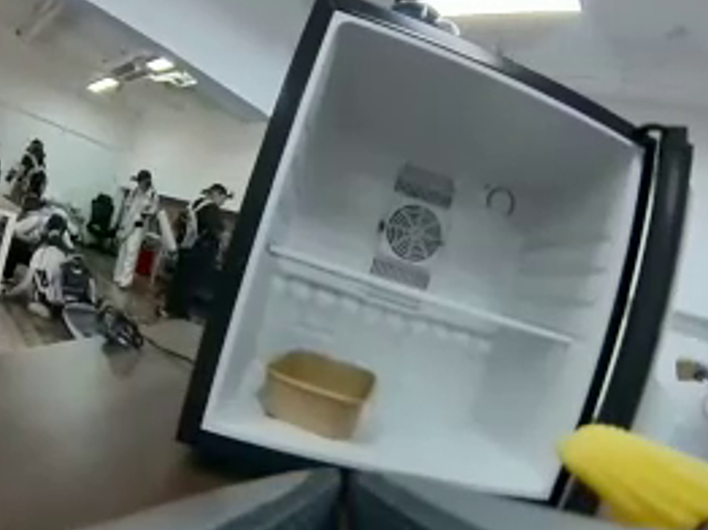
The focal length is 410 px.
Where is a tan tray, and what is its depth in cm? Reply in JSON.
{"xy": [314, 390], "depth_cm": 39.9}
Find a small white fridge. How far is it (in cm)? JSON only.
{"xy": [452, 228], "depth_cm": 60.3}
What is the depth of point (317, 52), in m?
0.367
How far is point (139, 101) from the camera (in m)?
4.523
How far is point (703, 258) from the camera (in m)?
2.725
